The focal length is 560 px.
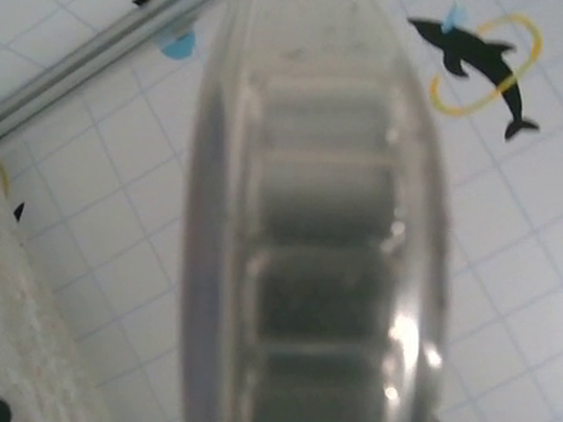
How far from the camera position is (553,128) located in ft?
2.064

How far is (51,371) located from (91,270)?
17.1 cm

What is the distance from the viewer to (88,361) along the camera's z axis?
69.9 centimetres

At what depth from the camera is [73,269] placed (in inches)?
28.05

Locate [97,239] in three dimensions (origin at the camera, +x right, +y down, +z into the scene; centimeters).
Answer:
(-23.7, 3.7, 71.0)

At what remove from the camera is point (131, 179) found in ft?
2.325

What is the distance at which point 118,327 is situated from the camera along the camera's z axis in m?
0.696

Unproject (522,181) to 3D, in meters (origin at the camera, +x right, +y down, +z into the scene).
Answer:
(0.269, -0.033, 0.631)

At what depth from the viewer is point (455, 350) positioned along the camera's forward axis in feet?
2.060

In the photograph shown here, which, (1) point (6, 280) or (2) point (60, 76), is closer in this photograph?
(1) point (6, 280)

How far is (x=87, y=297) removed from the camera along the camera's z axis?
0.706 m

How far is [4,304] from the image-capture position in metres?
0.554

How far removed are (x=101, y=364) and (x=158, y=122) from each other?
0.316 meters

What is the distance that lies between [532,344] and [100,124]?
58.5 centimetres

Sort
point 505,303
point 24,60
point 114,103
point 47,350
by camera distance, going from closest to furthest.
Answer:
point 47,350 < point 505,303 < point 24,60 < point 114,103

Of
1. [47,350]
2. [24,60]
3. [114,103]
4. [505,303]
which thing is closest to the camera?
[47,350]

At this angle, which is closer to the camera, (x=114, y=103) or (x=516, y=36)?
(x=516, y=36)

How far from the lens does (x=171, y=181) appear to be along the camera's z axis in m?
0.699

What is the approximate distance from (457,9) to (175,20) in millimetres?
333

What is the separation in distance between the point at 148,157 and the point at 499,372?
49.1cm

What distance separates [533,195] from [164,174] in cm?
43.5

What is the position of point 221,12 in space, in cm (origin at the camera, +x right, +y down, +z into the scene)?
(-7.5, -24.3, 70.2)

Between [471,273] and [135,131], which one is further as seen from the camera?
[135,131]
